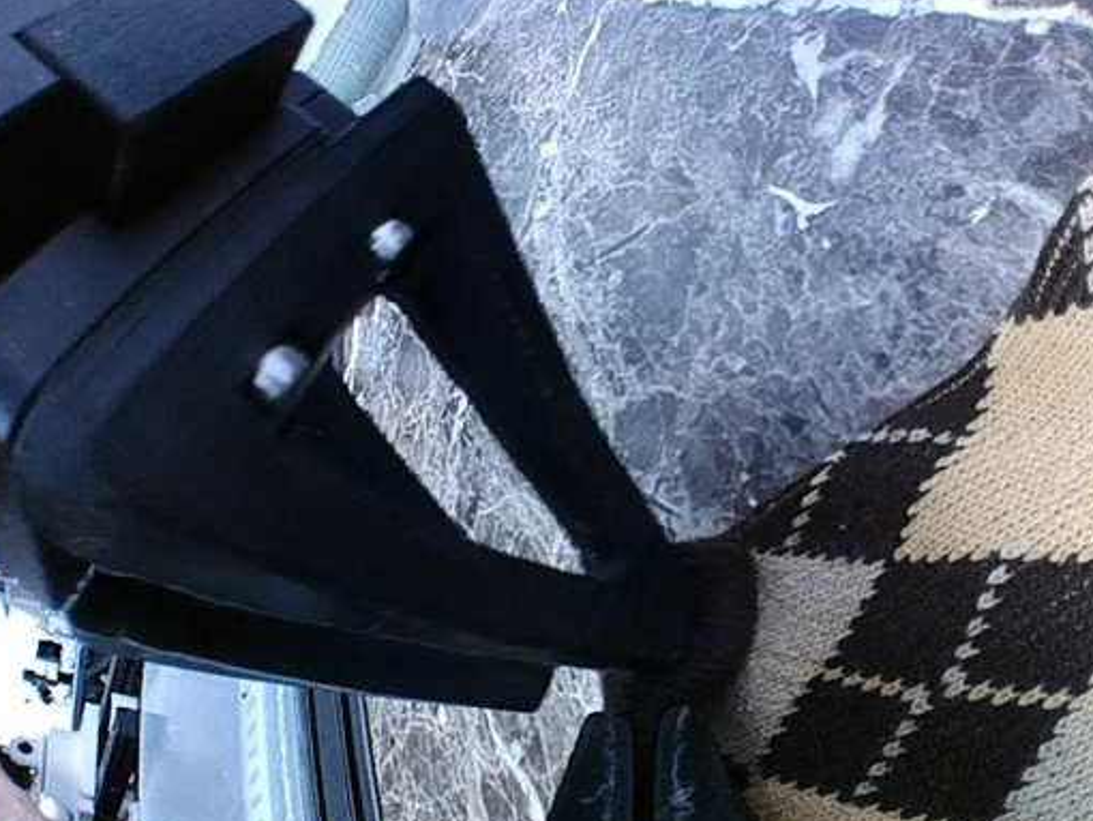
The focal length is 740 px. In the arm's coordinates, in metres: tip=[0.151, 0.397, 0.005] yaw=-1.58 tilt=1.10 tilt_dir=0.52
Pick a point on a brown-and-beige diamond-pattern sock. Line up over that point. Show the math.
Brown-and-beige diamond-pattern sock: pixel (1049, 659)
Going straight down, the gripper lands at: (642, 745)
Error right in the image ≈ 0.055 m
Error up in the image ≈ 0.008 m
Image right, in the arm's axes = (cos(yaw), sin(yaw)) = (cos(-1.58), sin(-1.58)) = (-0.009, -1.000)
Image up, in the arm's axes = (-sin(yaw), cos(yaw)) = (1.000, -0.009)
Move = error right × image right + error up × image up = 0.055 × (-0.009, -1.000) + 0.008 × (1.000, -0.009) = (0.008, -0.055) m
New position = tip + move = (0.151, 0.397) + (0.008, -0.055) = (0.159, 0.342) m
Length of the move = √(0.008² + (-0.055)²) = 0.056 m
Lined up already (within 0.02 m)? 0.056 ≥ 0.02, so no
